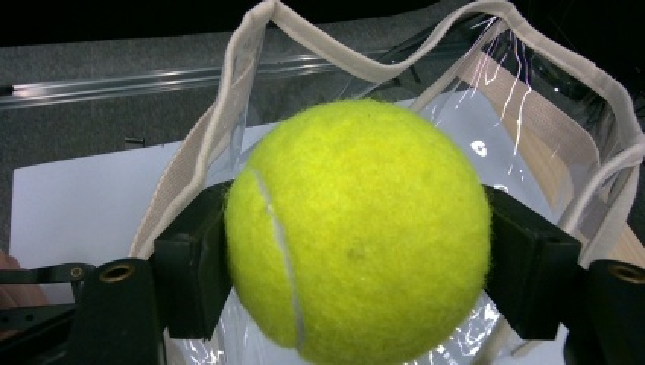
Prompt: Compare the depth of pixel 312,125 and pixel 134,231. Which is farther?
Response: Pixel 134,231

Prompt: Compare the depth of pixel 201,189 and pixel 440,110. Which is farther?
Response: Pixel 440,110

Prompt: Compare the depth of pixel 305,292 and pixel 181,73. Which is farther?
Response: Pixel 181,73

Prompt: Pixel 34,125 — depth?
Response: 1.052m

